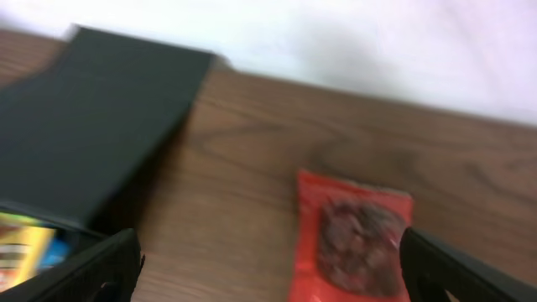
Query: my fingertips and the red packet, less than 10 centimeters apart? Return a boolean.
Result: False
